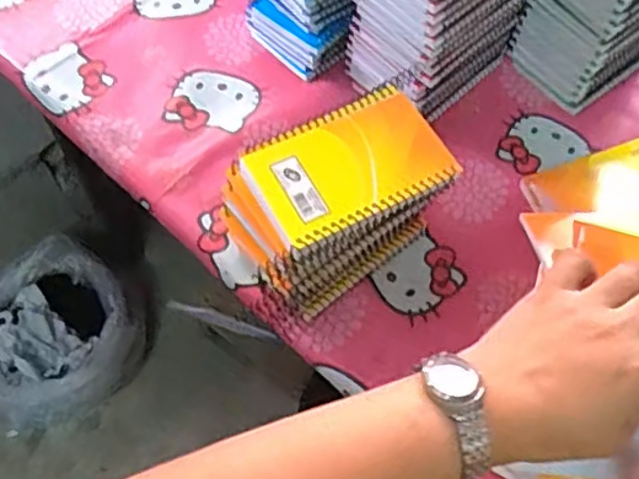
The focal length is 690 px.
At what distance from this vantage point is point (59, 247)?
114.0cm

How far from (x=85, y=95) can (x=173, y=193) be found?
0.465 ft

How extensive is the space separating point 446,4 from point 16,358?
3.087 ft

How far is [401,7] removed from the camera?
1.738 feet

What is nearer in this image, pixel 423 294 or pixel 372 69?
pixel 423 294

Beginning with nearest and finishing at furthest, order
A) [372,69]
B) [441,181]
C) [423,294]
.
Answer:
[441,181]
[423,294]
[372,69]

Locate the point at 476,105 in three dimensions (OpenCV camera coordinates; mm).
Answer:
(148, -127, 642)

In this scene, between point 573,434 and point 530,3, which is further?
point 530,3

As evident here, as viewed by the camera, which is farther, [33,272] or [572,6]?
[33,272]

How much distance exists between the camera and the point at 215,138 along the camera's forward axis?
2.047 ft

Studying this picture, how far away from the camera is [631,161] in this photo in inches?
23.68

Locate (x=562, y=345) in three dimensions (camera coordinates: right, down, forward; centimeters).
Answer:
(12.1, 5.3, 33.6)

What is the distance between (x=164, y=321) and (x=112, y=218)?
0.249 m

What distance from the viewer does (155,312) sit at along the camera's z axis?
1350mm

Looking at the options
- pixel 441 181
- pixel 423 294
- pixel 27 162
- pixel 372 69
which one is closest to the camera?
pixel 441 181

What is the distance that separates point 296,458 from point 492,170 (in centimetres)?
37.8

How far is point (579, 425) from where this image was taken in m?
0.331

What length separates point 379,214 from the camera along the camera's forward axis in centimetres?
46.2

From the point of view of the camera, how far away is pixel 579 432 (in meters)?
0.333

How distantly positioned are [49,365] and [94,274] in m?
0.174

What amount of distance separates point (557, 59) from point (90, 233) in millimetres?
918

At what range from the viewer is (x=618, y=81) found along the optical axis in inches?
25.77

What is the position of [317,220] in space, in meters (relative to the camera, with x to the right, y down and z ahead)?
(-0.001, -0.013, 0.452)
